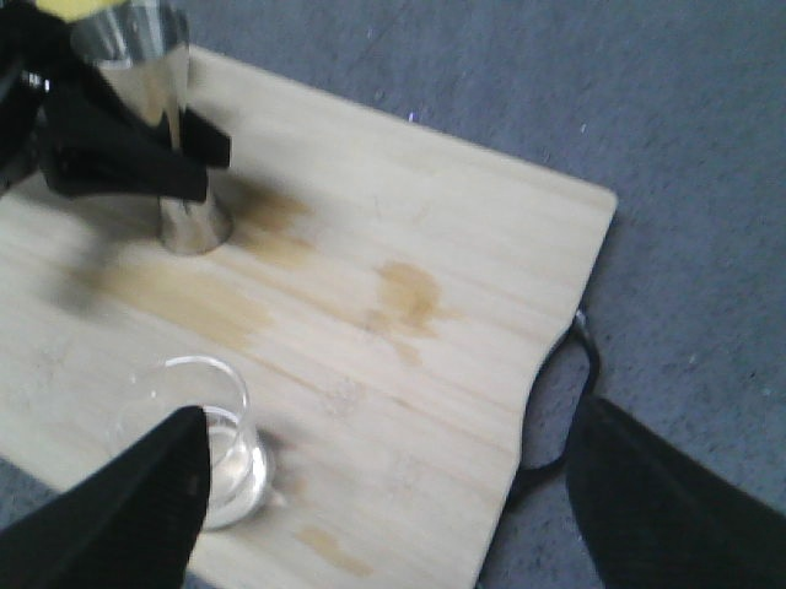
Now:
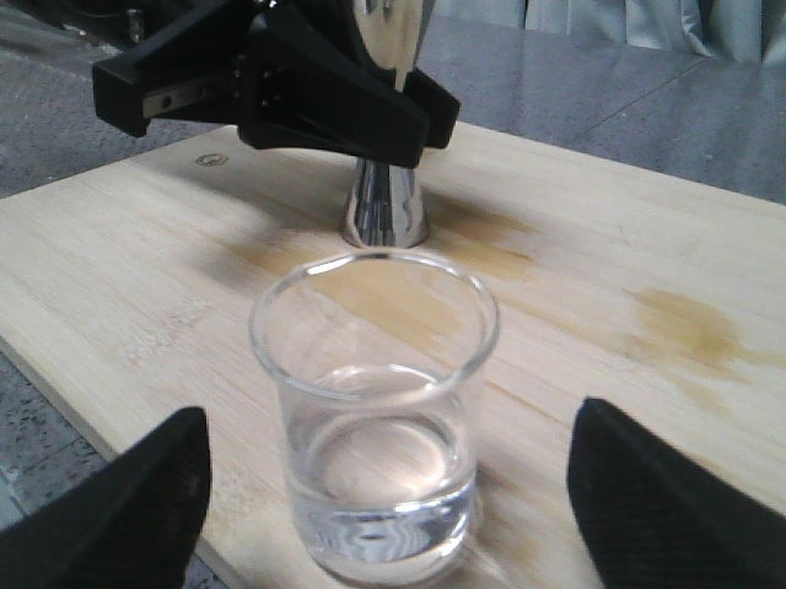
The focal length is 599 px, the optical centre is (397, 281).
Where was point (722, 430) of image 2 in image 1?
[415, 377]
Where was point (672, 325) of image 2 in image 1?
[399, 295]
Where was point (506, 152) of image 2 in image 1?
[291, 112]
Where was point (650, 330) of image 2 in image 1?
[384, 302]
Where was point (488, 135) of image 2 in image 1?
[275, 88]
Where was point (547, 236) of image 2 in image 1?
[321, 216]
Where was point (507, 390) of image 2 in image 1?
[290, 374]
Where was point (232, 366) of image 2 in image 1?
[101, 392]
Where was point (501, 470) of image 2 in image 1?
[285, 435]
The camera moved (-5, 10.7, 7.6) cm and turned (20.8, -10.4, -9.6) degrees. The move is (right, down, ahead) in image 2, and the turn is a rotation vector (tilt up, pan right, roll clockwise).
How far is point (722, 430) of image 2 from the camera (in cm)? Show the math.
In image 1: (415, 377)
Lens distortion: small
Corrected for the turn = (415, 377) rotated by (-20.8, 10.4, 9.6) degrees = (497, 642)
Shift in x = 497 − 722 = -225 px
Pixels from centre = 497 − 397 = 100 px
Depth = (focal length × move right − pixels from centre × move ahead) / shift = (599 × (-5) − 100 × 7.6) / (-225) = (-2995 − 760) / (-225) = -3755 / (-225) = 16.7 cm
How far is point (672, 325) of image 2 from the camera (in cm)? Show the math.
In image 1: (399, 295)
Lens distortion: small
Corrected for the turn = (399, 295) rotated by (-20.8, 10.4, 9.6) degrees = (492, 537)
Shift in y = 537 − 325 = 212 px
Pixels from centre = 537 − 281 = 256 px
Depth = (focal length × move down − pixels from centre × move ahead) / shift = (599 × 10.7 − 256 × 7.6) / 212 = (6409.3 − 1945.6) / 212 = 4463.7 / 212 = 21.1 cm
